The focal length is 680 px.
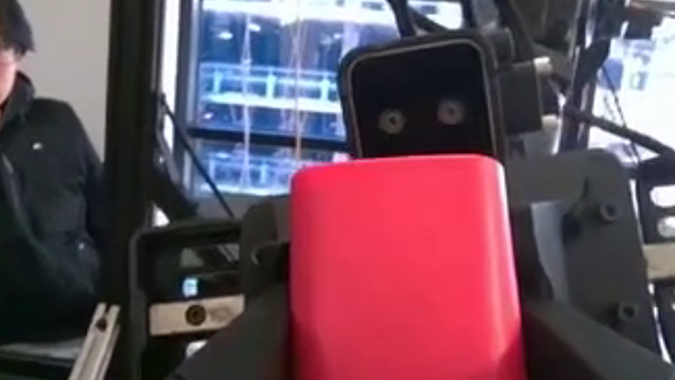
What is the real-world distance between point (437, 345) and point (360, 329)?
0.034ft

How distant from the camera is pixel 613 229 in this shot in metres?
0.155

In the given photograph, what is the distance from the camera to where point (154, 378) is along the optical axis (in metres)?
0.193

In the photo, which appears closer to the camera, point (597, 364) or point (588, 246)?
point (597, 364)

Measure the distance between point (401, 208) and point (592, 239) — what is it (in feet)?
0.250

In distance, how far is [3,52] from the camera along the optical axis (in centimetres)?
125.9

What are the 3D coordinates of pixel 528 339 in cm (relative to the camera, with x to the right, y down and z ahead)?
(2.6, 2.1, 9.2)

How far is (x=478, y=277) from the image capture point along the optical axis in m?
0.091

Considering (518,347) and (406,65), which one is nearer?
(518,347)

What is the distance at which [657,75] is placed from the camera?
3.402 m

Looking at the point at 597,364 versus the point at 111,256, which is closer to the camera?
the point at 597,364

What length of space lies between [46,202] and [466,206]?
55.43 inches

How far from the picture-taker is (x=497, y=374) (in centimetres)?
8.7

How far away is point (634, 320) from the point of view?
0.147 metres

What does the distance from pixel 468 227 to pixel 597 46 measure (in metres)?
0.369

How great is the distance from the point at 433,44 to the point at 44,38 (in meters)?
3.305

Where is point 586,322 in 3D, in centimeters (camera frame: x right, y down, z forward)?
(3.4, 1.8, 9.0)

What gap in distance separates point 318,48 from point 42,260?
244.9cm

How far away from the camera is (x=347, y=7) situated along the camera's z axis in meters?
3.505

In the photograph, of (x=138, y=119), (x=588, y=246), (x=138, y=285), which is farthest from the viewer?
(x=138, y=119)

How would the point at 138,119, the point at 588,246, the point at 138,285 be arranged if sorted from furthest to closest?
the point at 138,119 > the point at 138,285 > the point at 588,246

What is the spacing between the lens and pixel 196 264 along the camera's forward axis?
0.673ft

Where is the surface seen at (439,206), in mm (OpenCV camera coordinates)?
(14, 2, 94)
